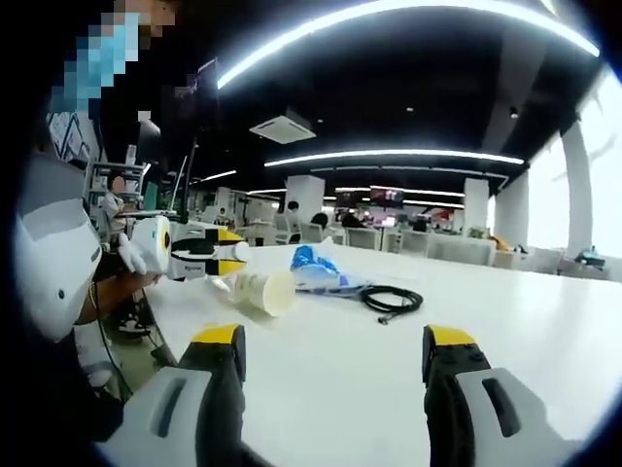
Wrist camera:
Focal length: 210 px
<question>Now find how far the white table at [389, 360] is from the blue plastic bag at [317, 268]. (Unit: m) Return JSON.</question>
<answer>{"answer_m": 0.25}</answer>
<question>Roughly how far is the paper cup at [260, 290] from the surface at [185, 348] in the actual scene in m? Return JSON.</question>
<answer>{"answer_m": 0.15}</answer>
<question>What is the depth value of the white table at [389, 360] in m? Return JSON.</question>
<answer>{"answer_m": 0.21}</answer>
